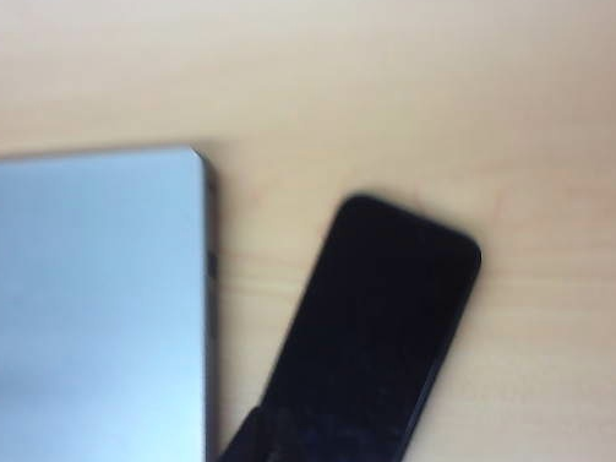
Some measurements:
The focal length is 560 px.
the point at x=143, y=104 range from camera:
34.9 centimeters
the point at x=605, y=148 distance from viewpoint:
27.8 centimeters
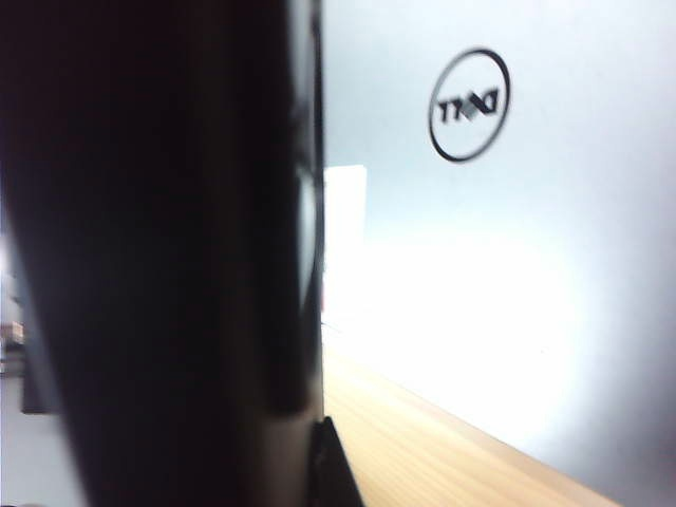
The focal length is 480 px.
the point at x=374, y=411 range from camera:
25.7 centimeters
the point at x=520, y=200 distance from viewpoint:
15.6 centimeters
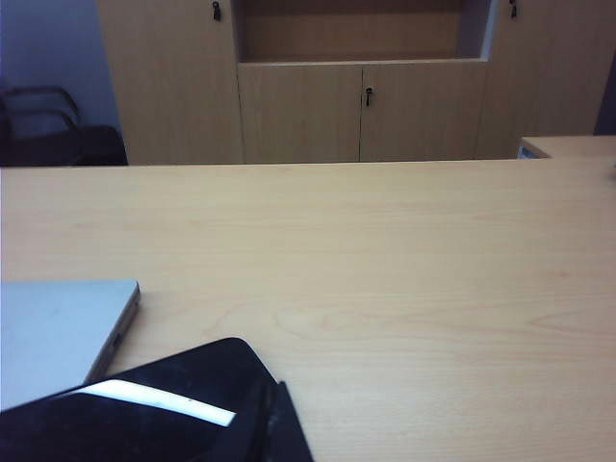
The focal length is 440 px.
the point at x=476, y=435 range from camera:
26.9 centimeters
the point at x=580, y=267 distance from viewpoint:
44.2 centimeters
